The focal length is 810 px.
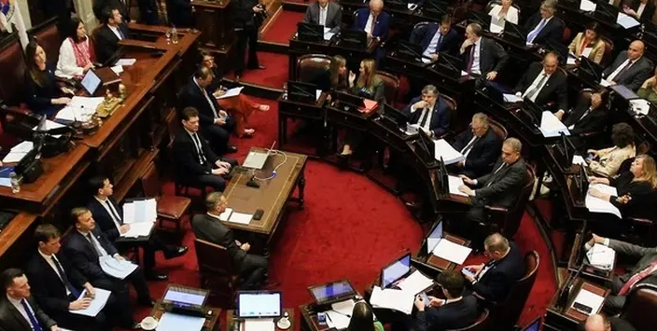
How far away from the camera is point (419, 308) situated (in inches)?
272

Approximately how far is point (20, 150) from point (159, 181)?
1860 millimetres

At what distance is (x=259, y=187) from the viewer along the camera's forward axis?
901 cm

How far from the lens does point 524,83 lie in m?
10.8

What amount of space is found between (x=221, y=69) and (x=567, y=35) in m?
5.61

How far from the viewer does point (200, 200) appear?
9.86 m

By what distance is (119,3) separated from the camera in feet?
40.3

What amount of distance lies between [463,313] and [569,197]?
7.53ft

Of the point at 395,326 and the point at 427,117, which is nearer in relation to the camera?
the point at 395,326

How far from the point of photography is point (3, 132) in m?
10.4

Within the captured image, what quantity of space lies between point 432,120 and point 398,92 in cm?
161

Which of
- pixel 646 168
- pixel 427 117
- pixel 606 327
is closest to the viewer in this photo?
pixel 606 327

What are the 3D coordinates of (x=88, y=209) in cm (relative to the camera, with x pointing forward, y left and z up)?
(807, 226, -43)

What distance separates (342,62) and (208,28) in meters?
3.03

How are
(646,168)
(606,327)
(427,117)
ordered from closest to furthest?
(606,327) → (646,168) → (427,117)

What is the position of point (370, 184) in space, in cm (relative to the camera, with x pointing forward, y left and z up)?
(1042, -56, -24)

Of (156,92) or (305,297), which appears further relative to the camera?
(156,92)

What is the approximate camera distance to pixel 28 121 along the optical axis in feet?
31.5

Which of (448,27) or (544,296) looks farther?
(448,27)

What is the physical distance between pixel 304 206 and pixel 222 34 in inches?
156

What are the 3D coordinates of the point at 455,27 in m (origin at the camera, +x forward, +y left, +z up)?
(12.04, -1.91, 2.05)

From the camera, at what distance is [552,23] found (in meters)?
11.7

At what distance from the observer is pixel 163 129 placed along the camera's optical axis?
11052 millimetres
